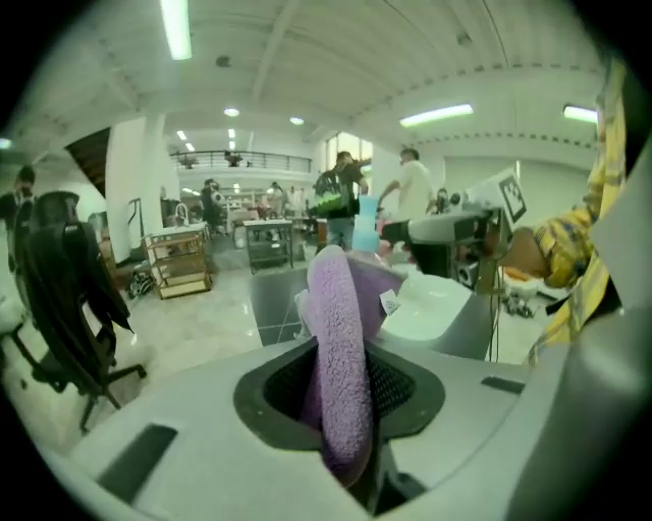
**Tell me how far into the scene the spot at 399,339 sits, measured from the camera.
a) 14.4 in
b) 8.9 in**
b

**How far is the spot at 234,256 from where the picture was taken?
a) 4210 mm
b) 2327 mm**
b

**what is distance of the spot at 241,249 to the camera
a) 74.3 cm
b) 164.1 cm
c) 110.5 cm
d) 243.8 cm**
d

